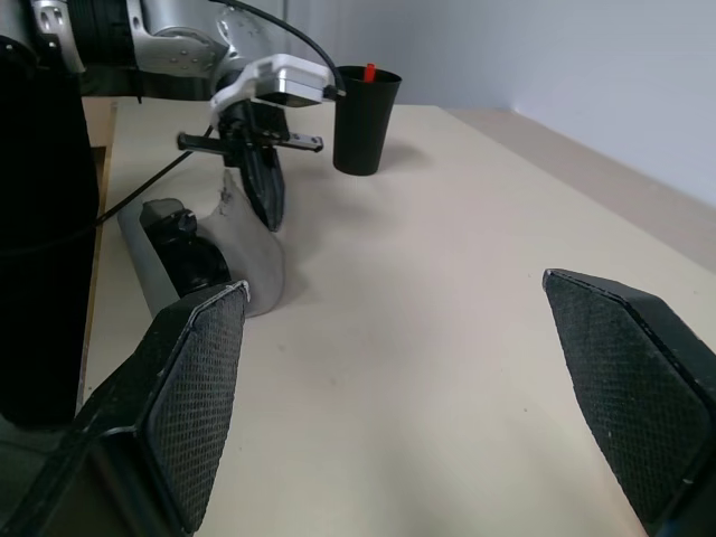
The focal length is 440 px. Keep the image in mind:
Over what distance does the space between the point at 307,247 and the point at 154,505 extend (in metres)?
0.346

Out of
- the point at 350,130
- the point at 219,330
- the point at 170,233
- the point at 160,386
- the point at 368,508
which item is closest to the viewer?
the point at 160,386

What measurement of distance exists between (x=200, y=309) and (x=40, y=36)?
1.081ft

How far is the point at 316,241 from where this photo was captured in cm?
41.4

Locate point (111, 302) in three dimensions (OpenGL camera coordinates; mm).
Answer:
(-178, -27, -320)

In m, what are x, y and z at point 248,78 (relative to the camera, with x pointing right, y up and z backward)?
(-0.075, 0.133, -0.310)

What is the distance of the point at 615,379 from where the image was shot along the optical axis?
0.075 meters

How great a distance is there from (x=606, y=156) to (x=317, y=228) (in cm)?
60.6

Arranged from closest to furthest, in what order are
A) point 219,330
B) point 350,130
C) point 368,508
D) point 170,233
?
point 219,330 < point 368,508 < point 170,233 < point 350,130

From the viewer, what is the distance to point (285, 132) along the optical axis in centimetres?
36.0

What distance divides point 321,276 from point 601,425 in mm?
302

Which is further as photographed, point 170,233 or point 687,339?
point 170,233

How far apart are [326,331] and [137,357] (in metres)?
0.259

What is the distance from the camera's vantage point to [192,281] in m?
0.303

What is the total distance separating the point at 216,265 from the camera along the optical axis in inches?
12.31

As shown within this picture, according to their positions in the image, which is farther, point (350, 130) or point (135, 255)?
point (350, 130)

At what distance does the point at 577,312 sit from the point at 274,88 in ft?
0.876

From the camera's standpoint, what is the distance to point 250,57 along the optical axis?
35.0 centimetres

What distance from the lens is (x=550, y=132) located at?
2.794ft

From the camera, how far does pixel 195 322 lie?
0.241 feet

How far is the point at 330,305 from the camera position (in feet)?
1.130

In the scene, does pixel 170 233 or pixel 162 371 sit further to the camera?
pixel 170 233

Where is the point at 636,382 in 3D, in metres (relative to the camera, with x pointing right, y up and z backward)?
(0.045, -0.018, -0.069)
